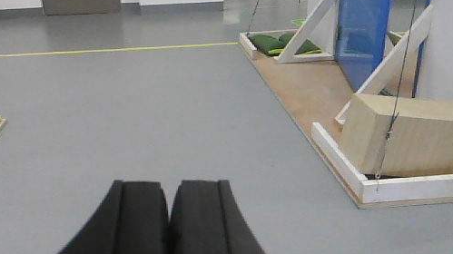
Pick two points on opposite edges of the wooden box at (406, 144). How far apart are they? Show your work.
True size ≈ 28.6 cm
Edges: (404, 176), (411, 99)
Size in pixels = sqrt((411 - 404)^2 + (176 - 99)^2) = 77 px
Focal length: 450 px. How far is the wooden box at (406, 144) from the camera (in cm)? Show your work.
Depth = focal length * true size / size in pixels = 450 * 28.6 / 77 = 167.1 cm
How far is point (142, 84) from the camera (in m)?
2.898
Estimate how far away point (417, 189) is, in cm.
157.2
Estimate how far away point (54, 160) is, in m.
2.029
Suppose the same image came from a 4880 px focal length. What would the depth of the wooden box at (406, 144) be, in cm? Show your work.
Depth = focal length * true size / size in pixels = 4880 * 28.6 / 77 = 1812.6 cm
